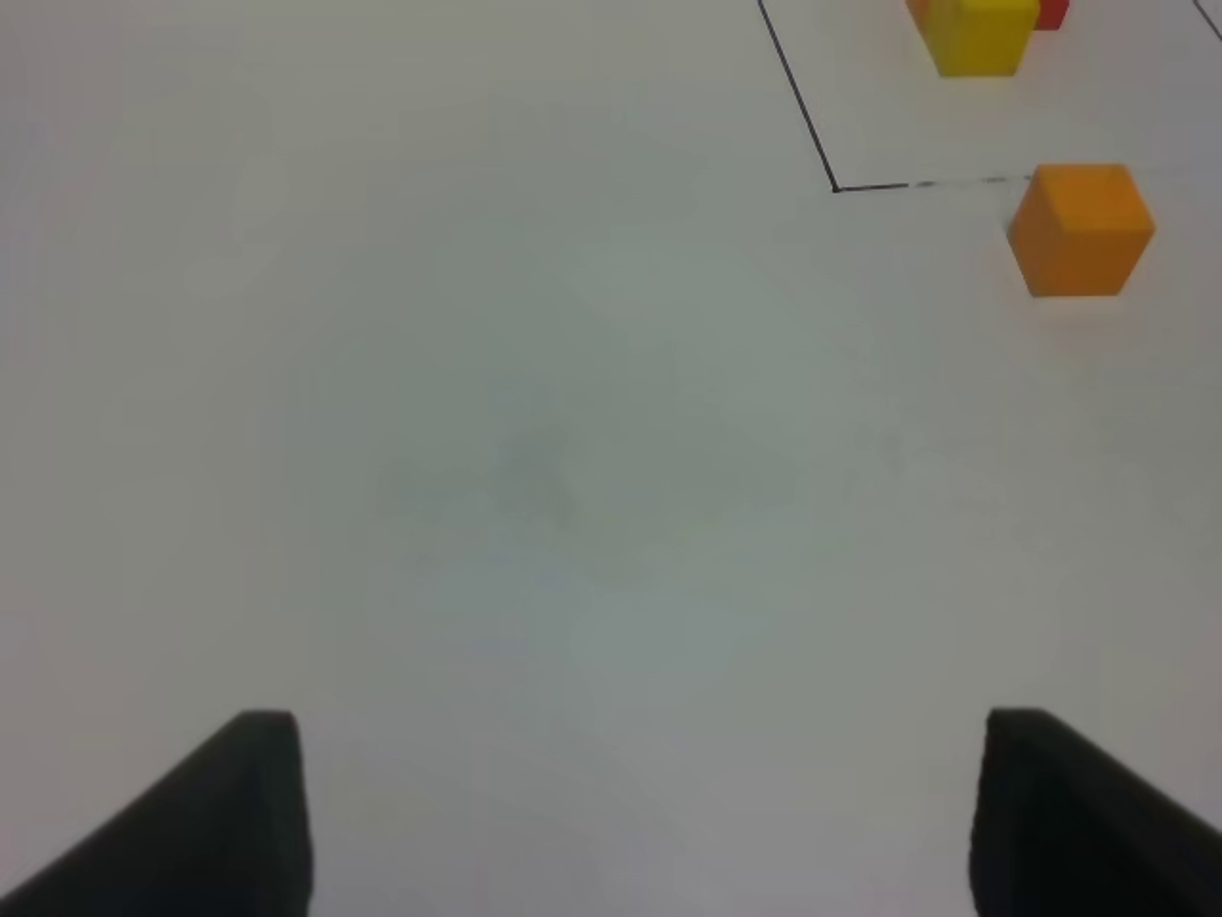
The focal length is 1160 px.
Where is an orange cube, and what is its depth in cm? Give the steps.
Position in the image: (1083, 224)
Edges: (1011, 230), (1154, 230)
Size in the image = 1154 - 1011 = 143 px
Actual size ≈ 6.0 cm
Depth = focal length × actual size / size in the image = 1160 × 6.0 / 143 = 48.7 cm
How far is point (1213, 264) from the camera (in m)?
0.523
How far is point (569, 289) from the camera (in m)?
0.498
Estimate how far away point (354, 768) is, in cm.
36.7
